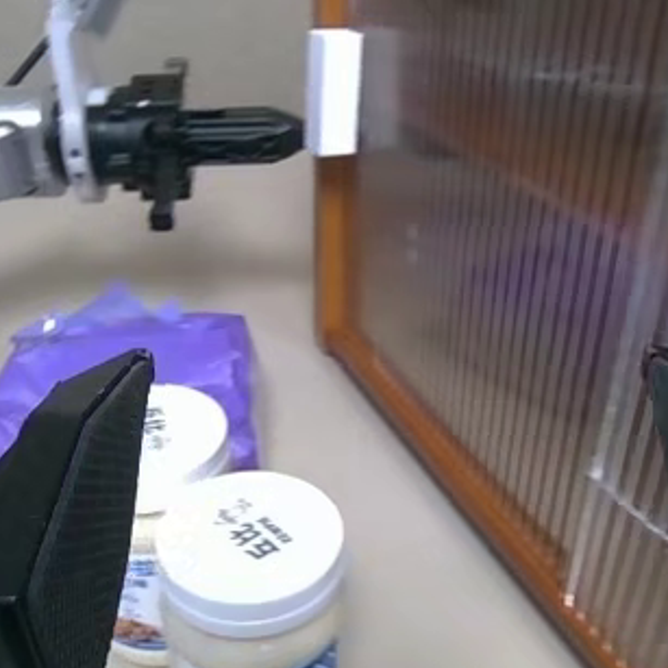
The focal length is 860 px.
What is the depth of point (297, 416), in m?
0.459
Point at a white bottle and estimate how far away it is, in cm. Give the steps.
Location: (249, 547)
Opposite edges: (164, 612), (338, 612)
Size in pixels = 338 − 164 = 174 px
True size ≈ 4.8 cm
Depth = focal length × true size / size in pixels = 860 × 4.8 / 174 = 23.7 cm
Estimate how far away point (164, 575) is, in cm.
23.5
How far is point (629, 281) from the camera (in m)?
0.258
